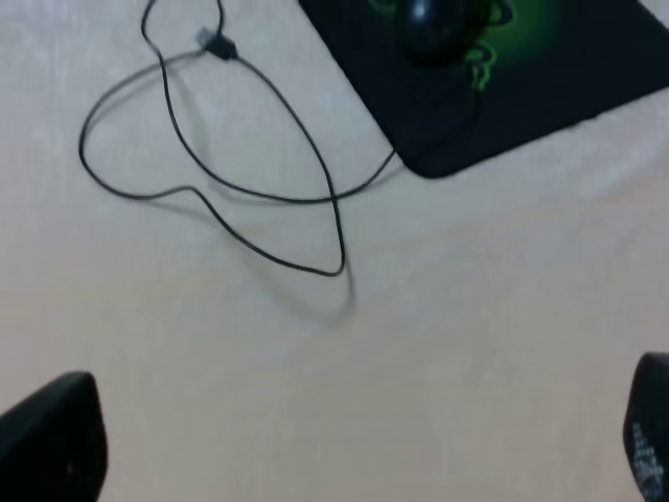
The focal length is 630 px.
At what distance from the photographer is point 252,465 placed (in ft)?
1.066

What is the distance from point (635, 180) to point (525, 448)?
0.200 m

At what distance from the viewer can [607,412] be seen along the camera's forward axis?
103 mm

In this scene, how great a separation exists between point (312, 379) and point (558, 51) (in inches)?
12.31

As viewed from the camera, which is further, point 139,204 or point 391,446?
point 139,204

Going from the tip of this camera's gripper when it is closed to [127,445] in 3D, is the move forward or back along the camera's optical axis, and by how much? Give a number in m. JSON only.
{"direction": "back", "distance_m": 0.025}

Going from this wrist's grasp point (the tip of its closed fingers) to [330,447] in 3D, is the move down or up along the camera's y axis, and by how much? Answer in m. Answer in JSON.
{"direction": "down", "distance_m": 0.070}

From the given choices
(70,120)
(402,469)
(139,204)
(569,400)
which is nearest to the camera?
(569,400)

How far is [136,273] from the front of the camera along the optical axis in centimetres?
37.8

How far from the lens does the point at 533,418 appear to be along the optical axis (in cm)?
34.0

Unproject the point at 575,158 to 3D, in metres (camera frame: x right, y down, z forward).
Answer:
(0.158, -0.065, 0.430)

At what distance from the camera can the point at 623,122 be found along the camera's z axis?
44.6cm

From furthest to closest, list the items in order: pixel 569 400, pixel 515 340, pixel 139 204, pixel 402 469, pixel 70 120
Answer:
1. pixel 70 120
2. pixel 139 204
3. pixel 515 340
4. pixel 402 469
5. pixel 569 400

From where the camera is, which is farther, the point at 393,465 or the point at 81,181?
the point at 81,181

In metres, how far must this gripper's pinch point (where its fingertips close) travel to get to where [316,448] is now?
0.218

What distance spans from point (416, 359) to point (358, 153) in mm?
149

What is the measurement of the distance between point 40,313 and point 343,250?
17.8cm

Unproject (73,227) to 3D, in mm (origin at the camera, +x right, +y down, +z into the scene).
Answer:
(-164, -17, 393)

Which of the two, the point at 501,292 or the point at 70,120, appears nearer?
the point at 501,292

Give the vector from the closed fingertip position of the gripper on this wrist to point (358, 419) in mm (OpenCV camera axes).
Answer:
(6, 58, 214)

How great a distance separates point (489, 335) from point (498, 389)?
32 millimetres

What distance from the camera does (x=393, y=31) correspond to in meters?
0.485

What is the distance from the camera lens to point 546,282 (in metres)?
0.381

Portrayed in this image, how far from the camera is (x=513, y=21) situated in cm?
49.4

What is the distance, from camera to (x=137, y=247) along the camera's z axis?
15.26 inches

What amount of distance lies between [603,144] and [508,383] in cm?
19.0

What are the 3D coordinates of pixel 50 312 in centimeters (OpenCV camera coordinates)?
(-16.5, 3.3, 36.5)
